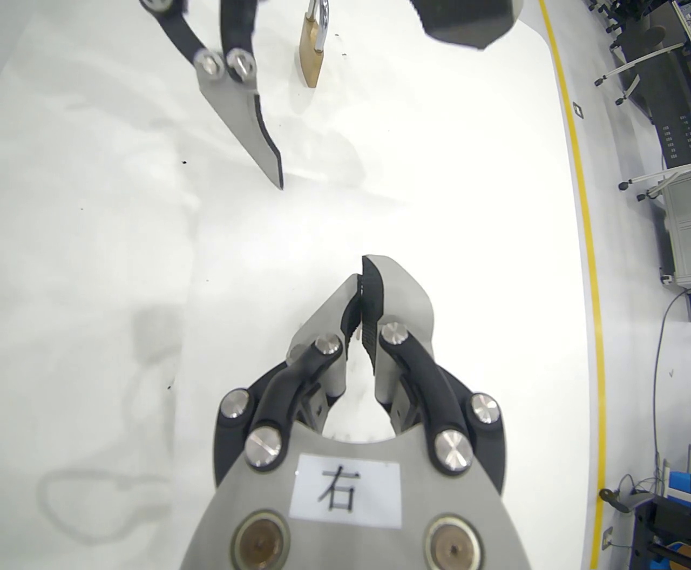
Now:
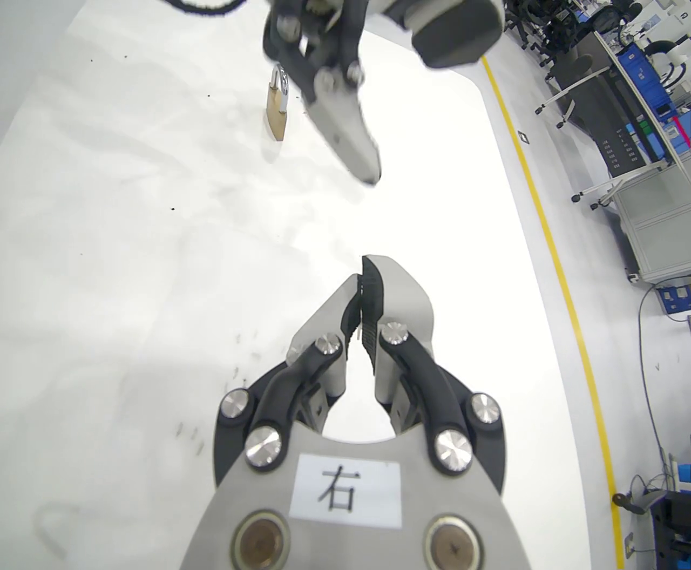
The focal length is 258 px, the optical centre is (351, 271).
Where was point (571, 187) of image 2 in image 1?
[621, 172]
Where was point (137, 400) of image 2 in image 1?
[142, 371]
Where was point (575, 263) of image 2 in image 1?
[610, 255]
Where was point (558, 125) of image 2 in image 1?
[617, 101]
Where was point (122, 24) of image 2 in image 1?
out of view
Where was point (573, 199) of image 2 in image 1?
[620, 187]
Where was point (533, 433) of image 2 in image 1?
[548, 439]
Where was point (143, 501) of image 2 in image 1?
[144, 473]
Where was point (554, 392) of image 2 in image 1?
[577, 399]
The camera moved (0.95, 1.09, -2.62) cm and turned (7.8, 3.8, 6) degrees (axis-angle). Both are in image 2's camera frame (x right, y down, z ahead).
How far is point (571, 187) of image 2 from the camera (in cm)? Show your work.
In image 1: (621, 172)
Lens distortion: too large to triangulate
Depth ~ 228.5 cm
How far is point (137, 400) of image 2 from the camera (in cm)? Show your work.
In image 1: (142, 371)
Lens distortion: too large to triangulate
Depth ~ 15.9 cm
